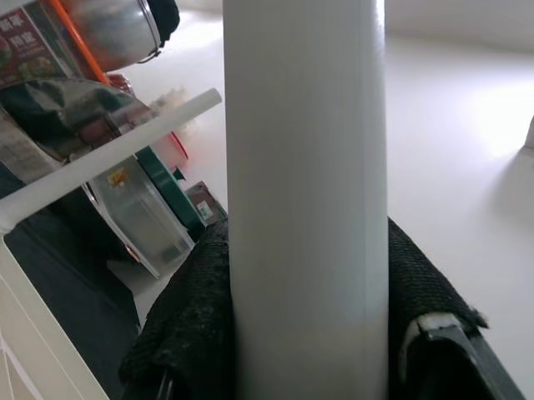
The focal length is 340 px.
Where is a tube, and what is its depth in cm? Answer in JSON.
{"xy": [304, 208], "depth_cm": 5.7}
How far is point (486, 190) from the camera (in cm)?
84.5
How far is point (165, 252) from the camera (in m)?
0.969
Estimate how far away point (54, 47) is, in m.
0.935
